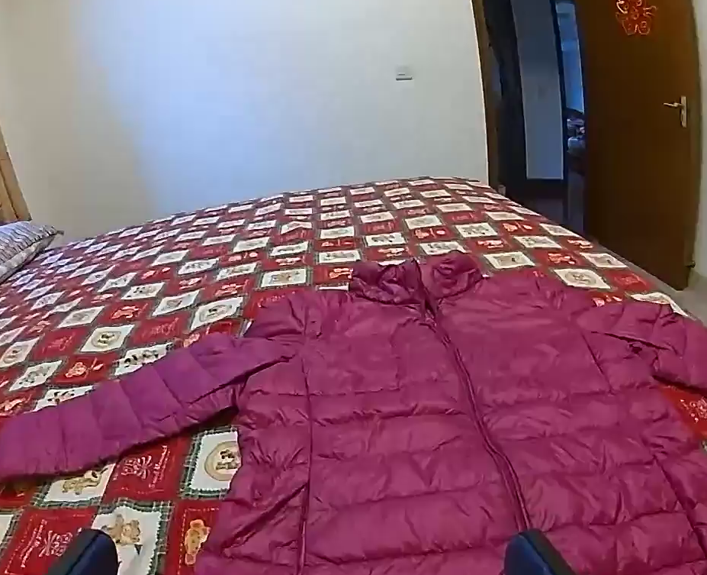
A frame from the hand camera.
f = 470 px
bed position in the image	(37, 544)
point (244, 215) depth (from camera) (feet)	4.5
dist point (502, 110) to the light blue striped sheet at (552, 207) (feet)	light blue striped sheet not visible
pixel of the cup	not in the image
